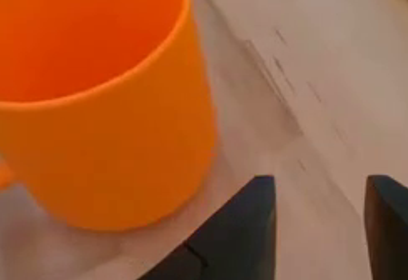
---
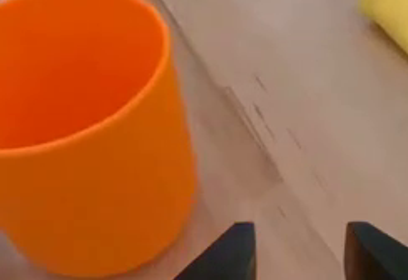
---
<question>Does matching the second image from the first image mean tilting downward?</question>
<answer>no</answer>
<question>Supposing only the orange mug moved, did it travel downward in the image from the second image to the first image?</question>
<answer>no</answer>
